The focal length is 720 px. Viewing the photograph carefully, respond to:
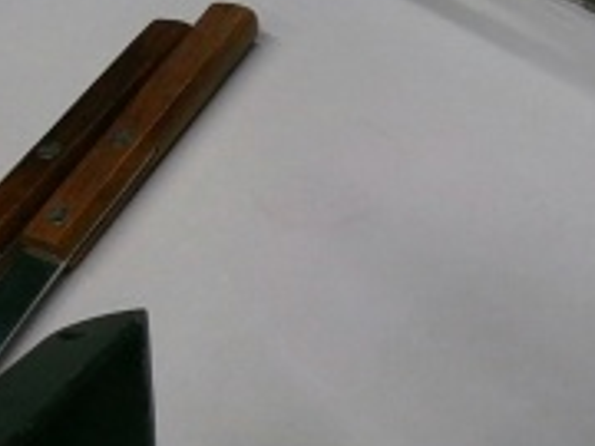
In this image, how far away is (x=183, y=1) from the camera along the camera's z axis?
256mm

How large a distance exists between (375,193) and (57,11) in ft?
0.497

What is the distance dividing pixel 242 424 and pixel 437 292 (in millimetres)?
50

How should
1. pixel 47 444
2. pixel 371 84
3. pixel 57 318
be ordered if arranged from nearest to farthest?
1. pixel 47 444
2. pixel 57 318
3. pixel 371 84

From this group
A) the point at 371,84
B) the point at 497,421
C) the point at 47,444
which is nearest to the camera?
the point at 47,444

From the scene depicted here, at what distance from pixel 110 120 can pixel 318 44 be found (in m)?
0.066

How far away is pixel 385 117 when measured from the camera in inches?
7.69

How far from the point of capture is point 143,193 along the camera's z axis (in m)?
0.195

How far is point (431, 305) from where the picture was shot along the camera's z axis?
15.1 cm

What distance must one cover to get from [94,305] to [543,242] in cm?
10.4

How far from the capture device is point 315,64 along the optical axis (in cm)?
21.7

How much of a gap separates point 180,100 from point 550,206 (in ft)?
0.336

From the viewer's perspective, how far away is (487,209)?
16.6 centimetres

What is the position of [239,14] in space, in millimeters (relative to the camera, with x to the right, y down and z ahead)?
(-16, -61, 220)

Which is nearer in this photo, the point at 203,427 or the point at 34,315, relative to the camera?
the point at 203,427

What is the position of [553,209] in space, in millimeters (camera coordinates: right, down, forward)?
(59, -3, 162)

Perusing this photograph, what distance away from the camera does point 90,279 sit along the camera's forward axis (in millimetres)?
178

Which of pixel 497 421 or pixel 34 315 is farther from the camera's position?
pixel 34 315

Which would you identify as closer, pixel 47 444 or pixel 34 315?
pixel 47 444

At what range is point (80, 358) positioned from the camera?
8.2 cm

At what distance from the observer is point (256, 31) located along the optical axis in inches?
8.78

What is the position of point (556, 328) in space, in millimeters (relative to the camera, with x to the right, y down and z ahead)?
(53, 21, 141)

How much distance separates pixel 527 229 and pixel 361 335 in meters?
0.046
